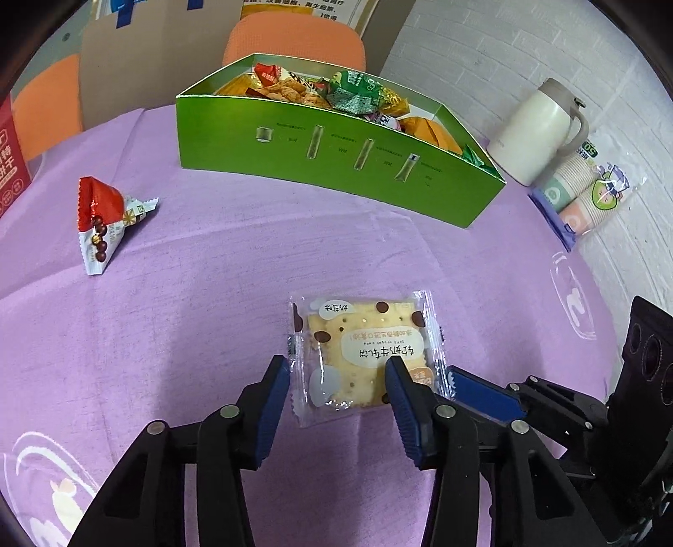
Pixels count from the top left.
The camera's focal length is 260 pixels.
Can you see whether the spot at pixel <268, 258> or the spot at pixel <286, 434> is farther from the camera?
spot at pixel <268, 258>

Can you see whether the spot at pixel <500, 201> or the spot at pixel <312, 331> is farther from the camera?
spot at pixel <500, 201>

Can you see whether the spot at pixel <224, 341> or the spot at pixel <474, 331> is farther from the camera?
spot at pixel <474, 331>

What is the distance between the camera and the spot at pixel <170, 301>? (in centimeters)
12.3

